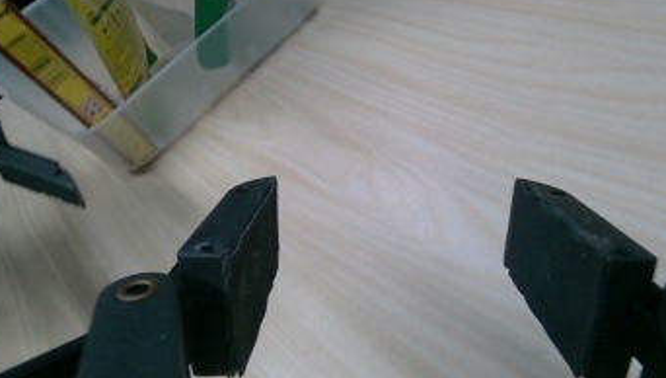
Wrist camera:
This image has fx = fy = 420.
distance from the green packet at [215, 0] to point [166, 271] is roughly 0.182 meters
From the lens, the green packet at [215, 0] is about 0.290 meters away.
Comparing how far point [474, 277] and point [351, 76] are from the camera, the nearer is point [474, 277].
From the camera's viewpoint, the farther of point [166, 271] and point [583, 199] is point [166, 271].
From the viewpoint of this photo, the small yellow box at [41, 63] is 0.251 meters away.
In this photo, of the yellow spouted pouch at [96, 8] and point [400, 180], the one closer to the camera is point [400, 180].
